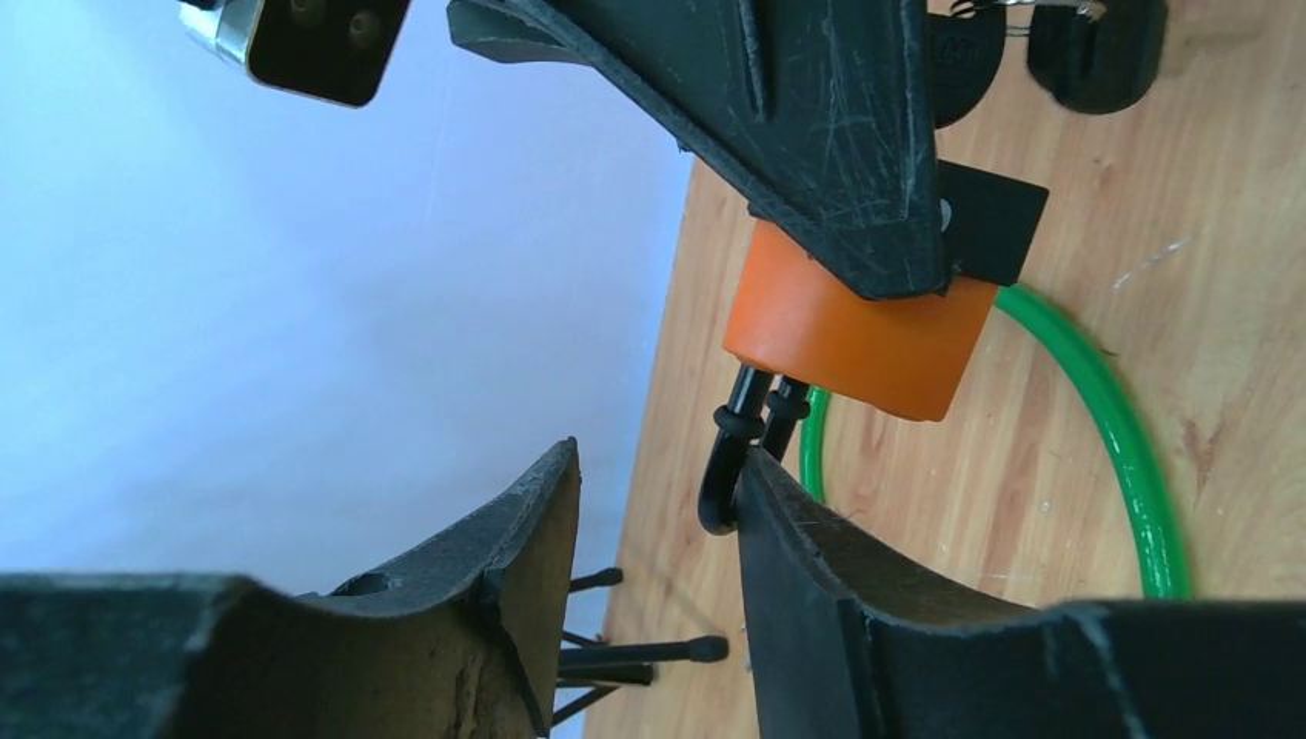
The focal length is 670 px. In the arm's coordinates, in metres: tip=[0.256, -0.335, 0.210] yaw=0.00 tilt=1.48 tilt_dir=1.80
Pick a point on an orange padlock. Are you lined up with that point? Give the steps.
Orange padlock: pixel (881, 350)
Spot straight below the gripper: (1197, 529)
Gap right in the picture ≈ 0.055 m (as if seen from straight overhead; perspective puts the point's pixel left of the landing spot)
Gap up in the picture ≈ 0.003 m
Picture right, in the arm's axes = (cos(yaw), sin(yaw)) = (cos(0.00), sin(0.00)) = (1.000, 0.000)
Picture up, in the arm's axes = (-sin(yaw), cos(yaw)) = (0.000, 1.000)
Move = gap right × picture right + gap up × picture up = 0.055 × (1.000, 0.000) + 0.003 × (0.000, 1.000) = (0.055, 0.003) m
Target = tip + move = (0.256, -0.335) + (0.055, 0.003) = (0.311, -0.332) m
Length of the move = √(0.055² + 0.003²) = 0.055 m
Lined up (within 0.02 m)? 0.055 ≥ 0.02, so no
